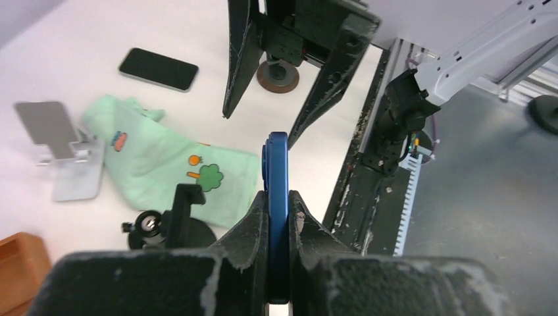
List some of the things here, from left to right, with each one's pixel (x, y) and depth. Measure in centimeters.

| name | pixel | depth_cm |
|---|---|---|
| orange box | [25, 261] | 40.1 |
| silver phone stand | [77, 155] | 42.9 |
| black smartphone | [139, 64] | 57.6 |
| green cloth | [145, 159] | 45.5 |
| black clamp stand | [175, 228] | 25.4 |

